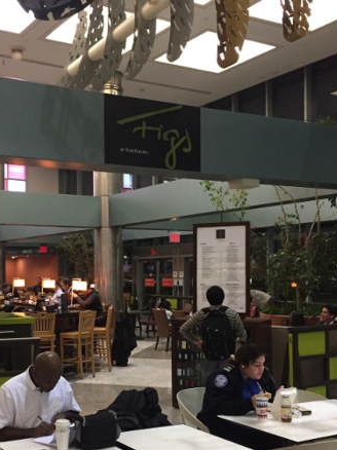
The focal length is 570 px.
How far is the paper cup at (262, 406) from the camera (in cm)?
340.0
